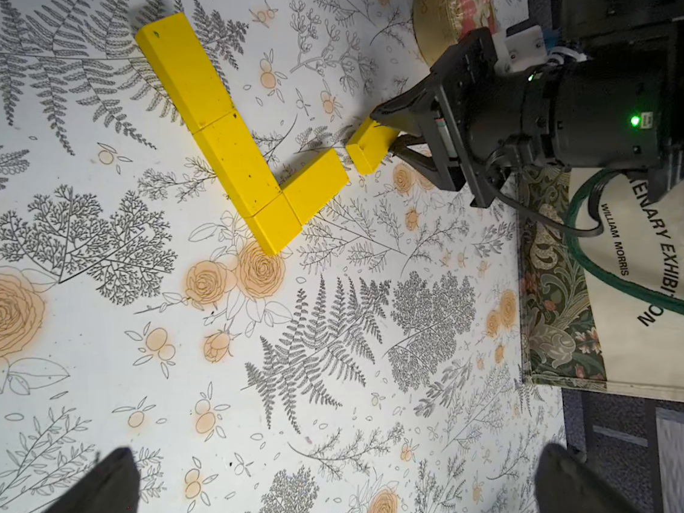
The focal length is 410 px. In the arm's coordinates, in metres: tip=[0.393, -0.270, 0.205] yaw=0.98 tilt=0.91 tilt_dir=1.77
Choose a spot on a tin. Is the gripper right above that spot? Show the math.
Tin: at (456, 6)
Where the gripper would land: (118, 362)
Offset right in the image ≈ 0.269 m
Offset up in the image ≈ 0.290 m
Image right, in the arm's axes = (cos(yaw), sin(yaw)) = (cos(0.98), sin(0.98)) = (0.557, 0.830)
Image up, in the arm's axes = (-sin(yaw), cos(yaw)) = (-0.830, 0.557)
Move = offset right * image right + offset up * image up = 0.269 * (0.557, 0.830) + 0.290 * (-0.830, 0.557) = (-0.091, 0.385) m
Goal = tip + move = (0.393, -0.270) + (-0.091, 0.385) = (0.302, 0.115) m
Length of the move = sqrt((-0.091)^2 + 0.385^2) = 0.396 m
Lined up (within 0.02 m)? 0.396 >= 0.02, so no
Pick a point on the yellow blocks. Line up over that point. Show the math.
Yellow blocks: at (241, 161)
Where the gripper would land: (118, 362)
Offset right in the image ≈ 0.062 m
Offset up in the image ≈ 0.115 m
Image right, in the arm's axes = (cos(yaw), sin(yaw)) = (cos(0.98), sin(0.98)) = (0.557, 0.830)
Image up, in the arm's axes = (-sin(yaw), cos(yaw)) = (-0.830, 0.557)
Move = offset right * image right + offset up * image up = 0.062 * (0.557, 0.830) + 0.115 * (-0.830, 0.557) = (-0.061, 0.116) m
Goal = tip + move = (0.393, -0.270) + (-0.061, 0.116) = (0.332, -0.154) m
Length of the move = sqrt((-0.061)^2 + 0.116^2) = 0.131 m
Lined up before moving (within 0.02 m)? 0.131 >= 0.02, so no
